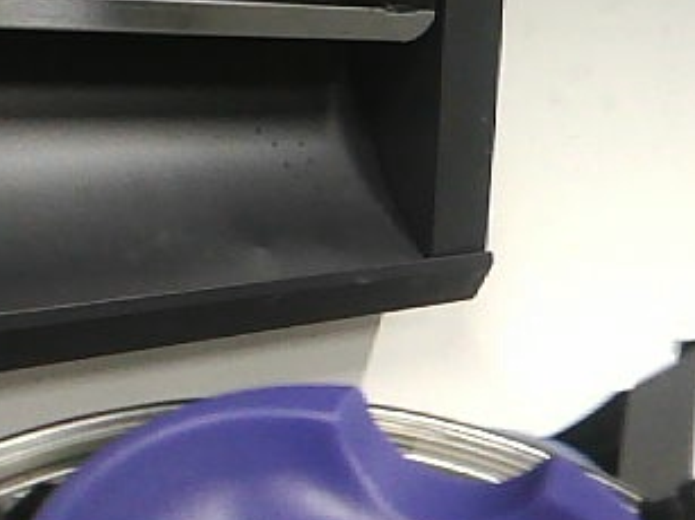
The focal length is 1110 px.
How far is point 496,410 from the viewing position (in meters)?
0.628

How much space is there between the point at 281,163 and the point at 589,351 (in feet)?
0.879

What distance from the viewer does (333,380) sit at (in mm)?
558

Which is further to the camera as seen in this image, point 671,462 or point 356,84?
point 356,84

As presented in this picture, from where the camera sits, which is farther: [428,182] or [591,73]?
[591,73]

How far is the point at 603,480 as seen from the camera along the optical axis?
0.342 ft

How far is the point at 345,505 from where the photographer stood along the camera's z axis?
4.08 inches

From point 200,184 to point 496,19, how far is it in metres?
0.147

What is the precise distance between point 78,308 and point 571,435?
0.193 meters

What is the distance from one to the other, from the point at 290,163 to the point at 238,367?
104 mm

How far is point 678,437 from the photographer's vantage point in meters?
0.234

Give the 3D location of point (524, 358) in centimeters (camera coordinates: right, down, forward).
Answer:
(10.1, 5.6, 63.3)

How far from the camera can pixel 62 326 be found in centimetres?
39.3

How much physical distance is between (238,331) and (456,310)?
18.4 cm

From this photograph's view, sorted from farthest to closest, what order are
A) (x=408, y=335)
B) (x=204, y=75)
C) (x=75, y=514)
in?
1. (x=408, y=335)
2. (x=204, y=75)
3. (x=75, y=514)

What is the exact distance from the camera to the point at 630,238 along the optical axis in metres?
0.670

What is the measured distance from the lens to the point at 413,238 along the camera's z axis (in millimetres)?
497

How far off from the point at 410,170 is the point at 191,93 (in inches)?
3.98

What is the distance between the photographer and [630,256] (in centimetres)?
67.3

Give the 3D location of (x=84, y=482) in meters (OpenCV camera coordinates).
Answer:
(-0.023, 0.019, 0.097)

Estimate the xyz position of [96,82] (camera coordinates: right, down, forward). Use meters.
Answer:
(-0.100, -0.071, 0.444)

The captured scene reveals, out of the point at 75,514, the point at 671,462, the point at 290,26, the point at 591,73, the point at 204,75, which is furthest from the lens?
the point at 591,73

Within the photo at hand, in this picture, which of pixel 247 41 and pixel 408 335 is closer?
pixel 247 41
